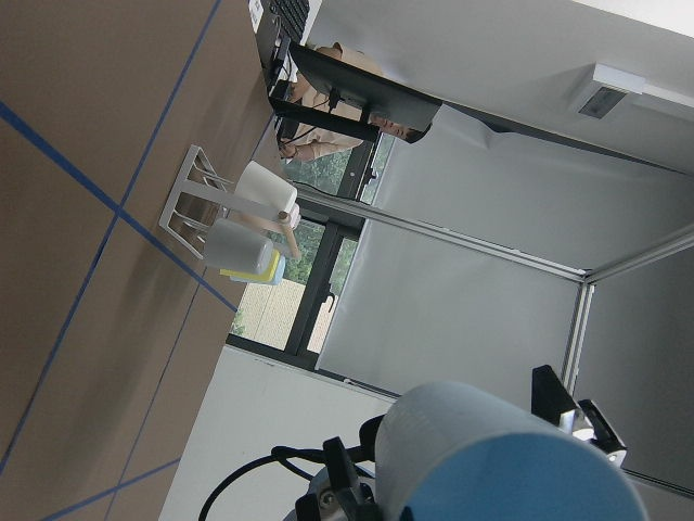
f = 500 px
**I want to know how far the spot at pixel [577, 115] is from the camera. Measure in metres.**
about 2.77 m

**Find the distance between the spot at pixel [368, 129] and the camera. Measure in metres.**
about 1.22 m

**Find the depth of the spot at pixel [252, 192]. Measure in metres.**
about 0.76 m

